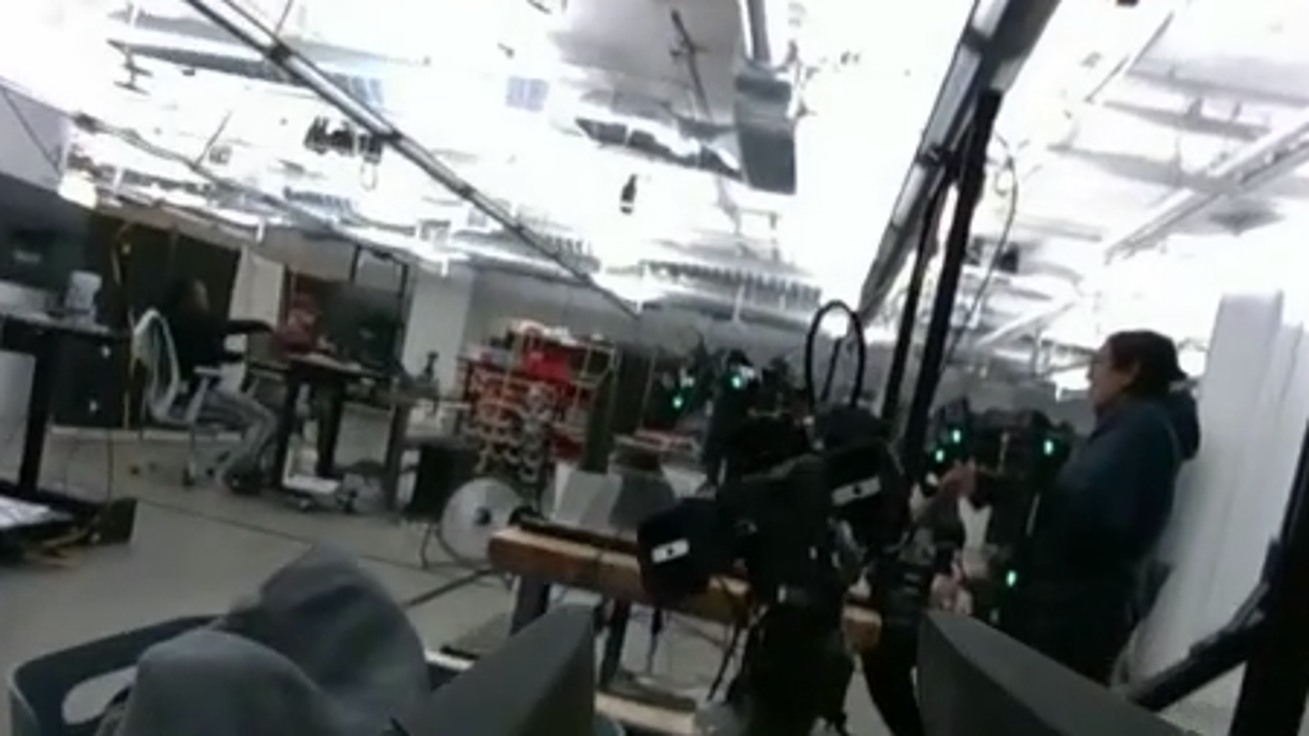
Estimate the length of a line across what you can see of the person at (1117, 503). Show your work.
Real size ≈ 27.6 cm
Endpoints: (1055, 481), (1165, 521)
Size in pixels = √((1165 − 1055)² + (521 − 481)²) = 117 px
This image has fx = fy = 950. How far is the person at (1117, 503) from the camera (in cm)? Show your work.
Distance = focal length × real size ÷ size in pixels = 950 × 27.6 ÷ 117 = 224.1 cm
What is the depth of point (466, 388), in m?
5.136
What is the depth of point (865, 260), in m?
5.071
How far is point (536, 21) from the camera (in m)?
4.507
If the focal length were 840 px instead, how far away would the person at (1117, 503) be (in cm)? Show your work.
Distance = focal length × real size ÷ size in pixels = 840 × 27.6 ÷ 117 = 198.2 cm
